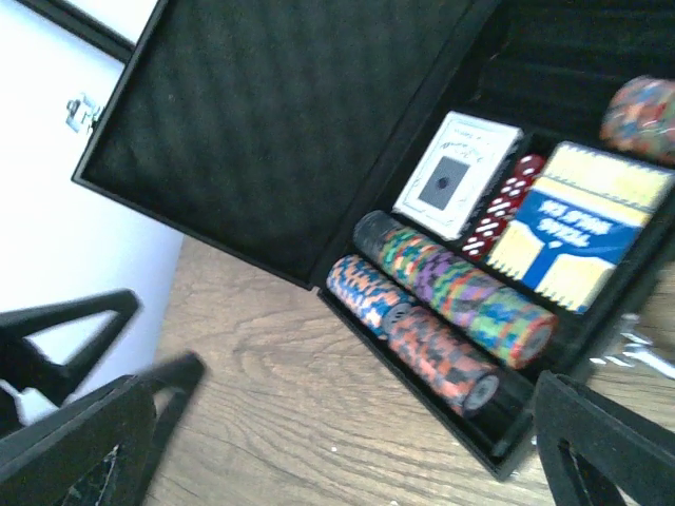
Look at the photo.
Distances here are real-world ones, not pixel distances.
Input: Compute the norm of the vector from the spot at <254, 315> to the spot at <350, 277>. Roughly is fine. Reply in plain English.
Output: It's about 188 mm.
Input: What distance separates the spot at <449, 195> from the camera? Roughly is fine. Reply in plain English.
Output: That's 311 mm.
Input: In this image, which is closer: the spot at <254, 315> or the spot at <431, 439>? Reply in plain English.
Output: It's the spot at <431, 439>.
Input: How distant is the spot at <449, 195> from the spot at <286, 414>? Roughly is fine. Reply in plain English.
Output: About 258 mm apart.
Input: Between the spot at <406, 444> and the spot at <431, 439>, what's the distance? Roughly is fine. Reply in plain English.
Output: Roughly 22 mm.
